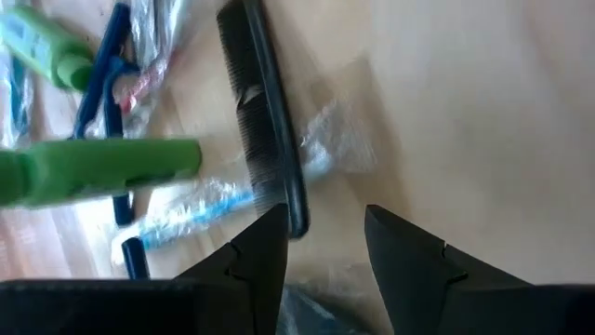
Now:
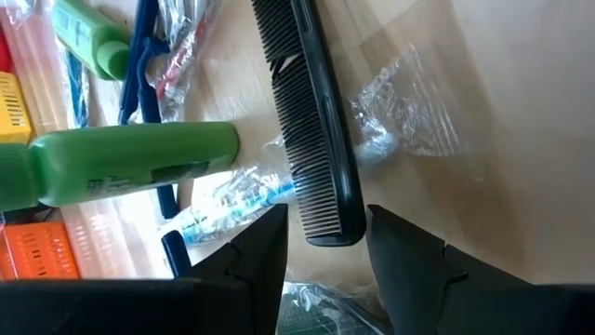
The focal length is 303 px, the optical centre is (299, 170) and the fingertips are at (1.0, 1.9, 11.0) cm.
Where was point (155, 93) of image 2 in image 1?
[120, 109]
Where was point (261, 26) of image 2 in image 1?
[229, 61]
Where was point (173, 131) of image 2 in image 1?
[146, 146]
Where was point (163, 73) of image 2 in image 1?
[131, 93]
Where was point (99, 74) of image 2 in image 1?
[56, 85]
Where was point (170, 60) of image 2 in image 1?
[139, 81]
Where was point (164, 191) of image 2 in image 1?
[120, 201]
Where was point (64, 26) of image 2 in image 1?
[18, 34]
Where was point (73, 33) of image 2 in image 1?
[29, 43]
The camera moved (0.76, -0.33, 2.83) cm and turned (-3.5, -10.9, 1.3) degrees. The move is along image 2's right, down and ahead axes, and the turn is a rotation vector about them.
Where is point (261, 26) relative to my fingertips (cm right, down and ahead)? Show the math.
In image 1: (229, 61)
Lens distortion: small
Without the rotation = (229, 61) rotated by (3.5, 10.9, -1.3) degrees = (284, 44)
Disparity in x = 284 - 261 = 23 px
Pixels from centre = 284 - 299 = -15 px
Depth = (focal length * move right - pixels from centre * move ahead) / disparity = (303 * 0.76 - (-15) * 2.83) / 23 = (230.28 - (-42.45)) / 23 = 272.73 / 23 = 11.9 cm
Right of the camera = (x - centre x) * depth / focal length = (261 - 299) * 11.9 / 303 = -1.5 cm
Down from the camera = (y - centre y) * depth / focal length = (26 - 170) * 11.9 / 303 = -5.7 cm
Offset = (right, down, depth) - fingertips = (-1.5, -5.7, 11.9) - (1.0, 1.9, 11.0) = (-2.5, -7.6, 0.9) cm
Between the fingers? no
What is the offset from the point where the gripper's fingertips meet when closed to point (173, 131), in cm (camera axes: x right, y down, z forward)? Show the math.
In image 1: (146, 146)
Lens distortion: small
Without the rotation = (146, 146) rotated by (3.5, 10.9, -1.3) degrees = (211, 132)
Disparity in x = 211 - 173 = 38 px
Pixels from centre = 211 - 299 = -88 px
Depth = (focal length * move right - pixels from centre * move ahead) / disparity = (303 * 0.76 - (-88) * 2.83) / 38 = (230.28 - (-249.04)) / 38 = 479.32 / 38 = 12.6 cm
Right of the camera = (x - centre x) * depth / focal length = (173 - 299) * 12.6 / 303 = -5.2 cm
Down from the camera = (y - centre y) * depth / focal length = (131 - 170) * 12.6 / 303 = -1.6 cm
Offset = (right, down, depth) - fingertips = (-5.2, -1.6, 12.6) - (1.0, 1.9, 11.0) = (-6.2, -3.5, 1.6) cm
Between the fingers? no
